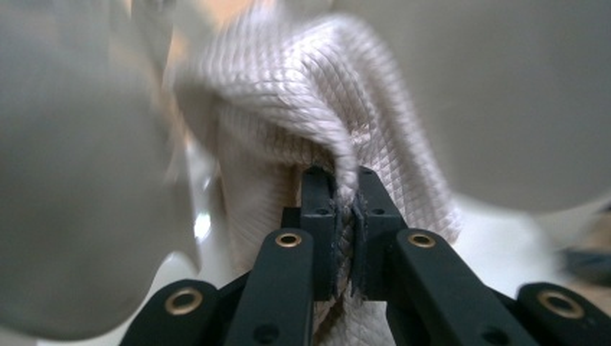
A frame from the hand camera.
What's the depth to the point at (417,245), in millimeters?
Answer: The camera is 69 millimeters from the point at (417,245).
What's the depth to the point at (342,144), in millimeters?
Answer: The camera is 93 millimeters from the point at (342,144).
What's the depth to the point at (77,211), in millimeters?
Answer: The camera is 170 millimeters from the point at (77,211).
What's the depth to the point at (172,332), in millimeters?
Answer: The camera is 51 millimeters from the point at (172,332).
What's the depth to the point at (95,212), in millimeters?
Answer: The camera is 171 millimeters from the point at (95,212).
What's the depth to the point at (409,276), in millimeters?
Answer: The camera is 64 millimeters from the point at (409,276).
